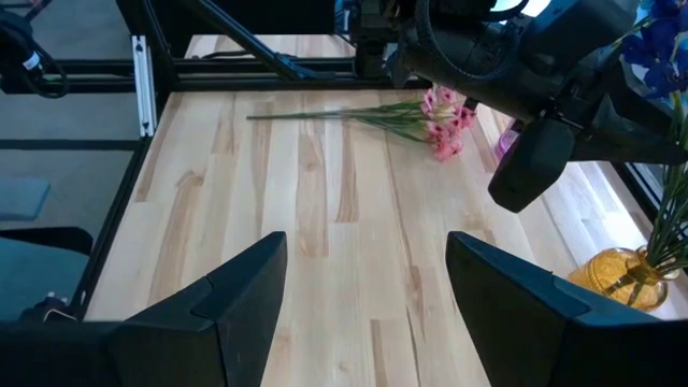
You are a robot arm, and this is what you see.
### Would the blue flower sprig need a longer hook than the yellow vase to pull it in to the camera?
no

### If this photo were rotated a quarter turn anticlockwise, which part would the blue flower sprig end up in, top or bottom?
top

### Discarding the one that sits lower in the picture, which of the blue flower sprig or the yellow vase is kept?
the blue flower sprig

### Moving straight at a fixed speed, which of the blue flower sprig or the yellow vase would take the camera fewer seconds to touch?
the blue flower sprig

